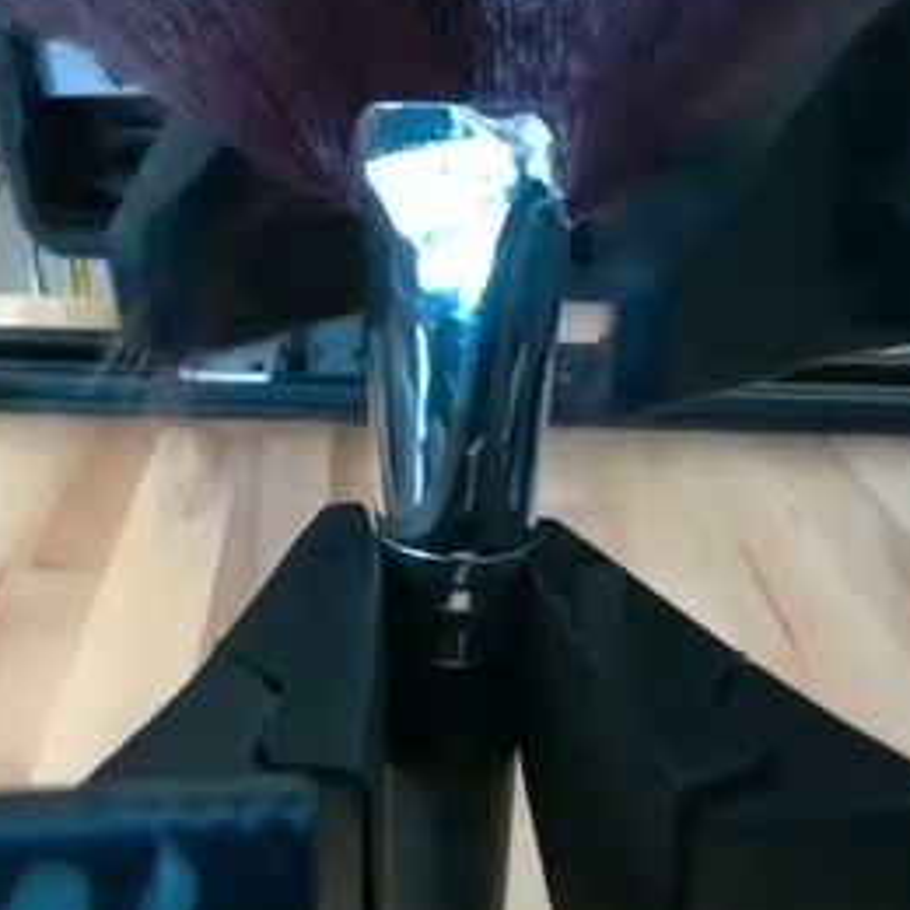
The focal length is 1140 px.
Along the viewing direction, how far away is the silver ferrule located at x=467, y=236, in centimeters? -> I'd say 8.5 cm.
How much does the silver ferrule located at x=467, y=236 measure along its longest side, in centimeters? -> About 3.6 cm.
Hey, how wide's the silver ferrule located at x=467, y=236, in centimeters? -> Approximately 1.5 cm.
